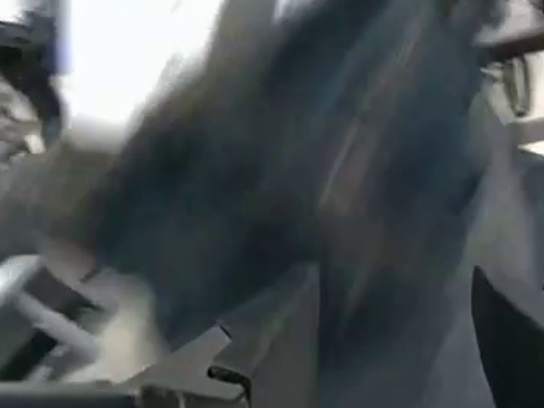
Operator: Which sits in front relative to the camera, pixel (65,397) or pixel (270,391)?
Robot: pixel (65,397)
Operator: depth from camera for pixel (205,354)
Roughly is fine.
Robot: 66 mm
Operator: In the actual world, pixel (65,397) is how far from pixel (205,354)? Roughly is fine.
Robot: 31 mm
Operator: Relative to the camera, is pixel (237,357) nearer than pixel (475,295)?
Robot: yes
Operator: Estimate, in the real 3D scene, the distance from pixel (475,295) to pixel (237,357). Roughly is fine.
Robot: 58 mm
